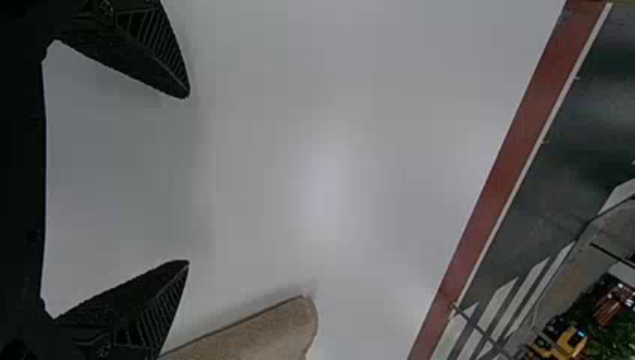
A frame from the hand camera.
Which is more close to camera, the point at (590, 107) or the point at (482, 21)?
Answer:
The point at (482, 21).
Guess how far the point at (444, 258) is from the lens. [mm]
Answer:
528 millimetres.
distance from the point at (444, 258) to the point at (524, 36) in mm?
Answer:
336 millimetres.
Distance of the point at (611, 138) from the lens in mm?
Answer:
3661 millimetres.
Using depth, how far is the point at (590, 107) from the point at (512, 224) in mm?
Answer:
1232 millimetres.
What is the direct line distance between the point at (482, 21) and the point at (611, 138) in mm?
Answer:
4640 millimetres.
Is the point at (512, 224) further back in the scene than the point at (331, 164)?
Answer:
Yes.
How far does the camera sit from the point at (524, 36) in mm?
Answer:
354 millimetres.
